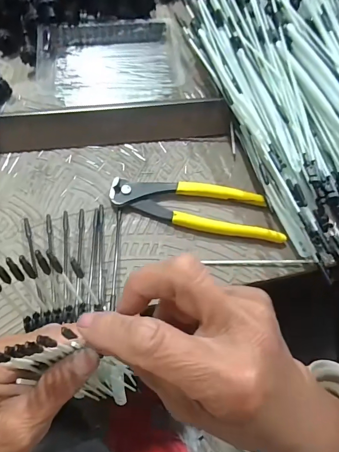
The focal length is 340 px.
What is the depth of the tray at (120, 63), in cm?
37.8
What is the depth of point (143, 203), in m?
0.322
